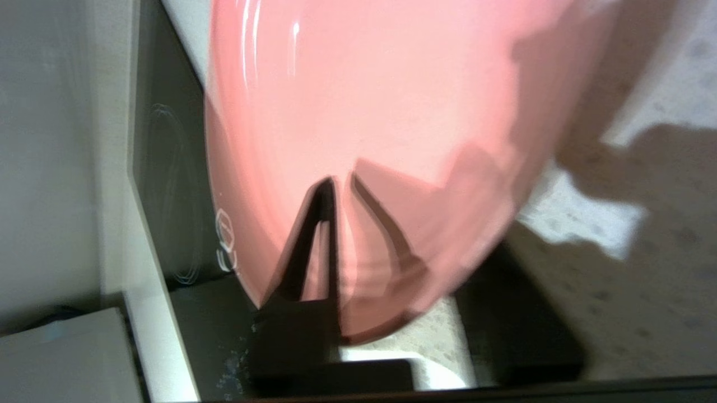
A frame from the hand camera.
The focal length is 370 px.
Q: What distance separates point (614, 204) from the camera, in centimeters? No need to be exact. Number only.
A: 9
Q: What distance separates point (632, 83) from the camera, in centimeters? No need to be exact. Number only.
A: 9
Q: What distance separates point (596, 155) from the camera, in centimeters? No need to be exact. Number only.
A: 9
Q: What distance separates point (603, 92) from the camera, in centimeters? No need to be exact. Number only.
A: 9
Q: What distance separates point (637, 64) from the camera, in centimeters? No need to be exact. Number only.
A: 9
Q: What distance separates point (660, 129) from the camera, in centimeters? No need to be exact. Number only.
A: 8
